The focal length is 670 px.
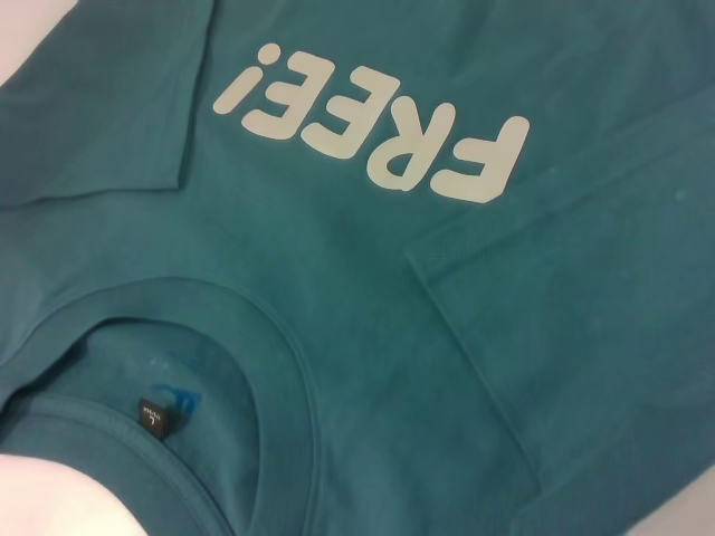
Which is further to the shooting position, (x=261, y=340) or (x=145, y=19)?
(x=145, y=19)

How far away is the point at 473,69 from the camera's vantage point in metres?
0.39

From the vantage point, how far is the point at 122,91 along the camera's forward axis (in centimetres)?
45.3

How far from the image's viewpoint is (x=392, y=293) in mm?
344

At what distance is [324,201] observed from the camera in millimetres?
379

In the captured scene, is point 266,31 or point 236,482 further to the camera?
point 266,31

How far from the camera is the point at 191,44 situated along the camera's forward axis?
0.46 m

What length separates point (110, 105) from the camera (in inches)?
17.71

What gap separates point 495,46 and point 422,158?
0.281 feet

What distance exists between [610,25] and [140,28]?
1.017ft

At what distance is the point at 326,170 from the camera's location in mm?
388

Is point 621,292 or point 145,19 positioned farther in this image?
point 145,19

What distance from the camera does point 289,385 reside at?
1.110 feet

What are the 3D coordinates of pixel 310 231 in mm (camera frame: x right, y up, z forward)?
(-30, 23, 373)

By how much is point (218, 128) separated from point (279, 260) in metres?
0.11

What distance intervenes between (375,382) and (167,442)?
0.362 feet

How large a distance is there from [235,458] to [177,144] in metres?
0.20

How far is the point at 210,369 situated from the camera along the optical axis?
0.35 meters

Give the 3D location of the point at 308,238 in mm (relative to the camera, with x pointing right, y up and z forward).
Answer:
(-30, 20, 371)

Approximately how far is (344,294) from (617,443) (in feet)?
0.48

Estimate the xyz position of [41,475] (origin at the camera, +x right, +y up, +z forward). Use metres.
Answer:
(-0.165, -0.103, 0.351)
